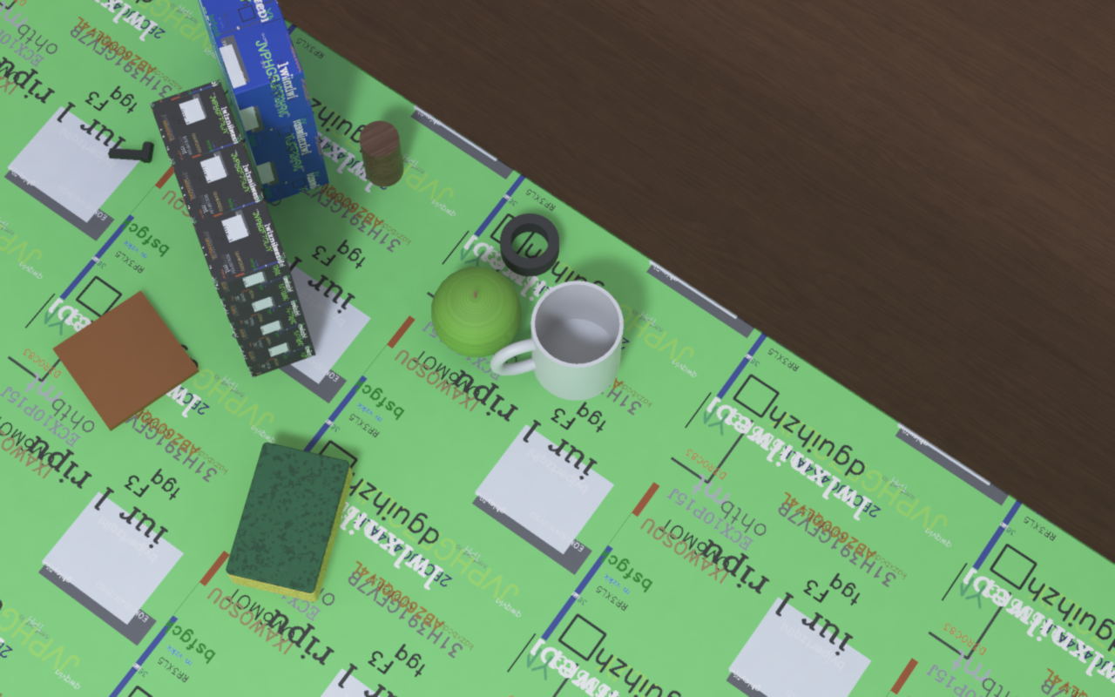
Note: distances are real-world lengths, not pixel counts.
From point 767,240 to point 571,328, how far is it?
38.99 inches

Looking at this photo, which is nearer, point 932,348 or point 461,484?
point 461,484

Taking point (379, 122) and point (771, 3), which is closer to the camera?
point (379, 122)

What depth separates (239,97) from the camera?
64.35 inches

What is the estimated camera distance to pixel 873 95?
2.801 meters

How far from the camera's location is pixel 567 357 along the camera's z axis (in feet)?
5.821

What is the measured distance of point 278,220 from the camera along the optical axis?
5.968 feet

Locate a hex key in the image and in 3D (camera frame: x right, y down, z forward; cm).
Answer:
(134,154), at (-36.3, -16.6, 183.0)

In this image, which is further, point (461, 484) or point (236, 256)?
point (461, 484)

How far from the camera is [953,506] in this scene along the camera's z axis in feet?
5.697

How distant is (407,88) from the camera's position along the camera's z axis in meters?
2.802

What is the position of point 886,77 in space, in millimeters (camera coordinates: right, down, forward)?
(434, -357, 2810)

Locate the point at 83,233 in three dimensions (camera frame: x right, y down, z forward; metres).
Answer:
(-0.404, -0.098, 1.815)

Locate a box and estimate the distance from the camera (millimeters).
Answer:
(233,227), 1590 millimeters

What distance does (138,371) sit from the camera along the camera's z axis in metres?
1.766

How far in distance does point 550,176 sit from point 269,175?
39.91 inches

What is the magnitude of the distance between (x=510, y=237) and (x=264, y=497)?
0.303m

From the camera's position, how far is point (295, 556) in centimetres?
168.3

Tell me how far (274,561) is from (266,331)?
0.597 feet
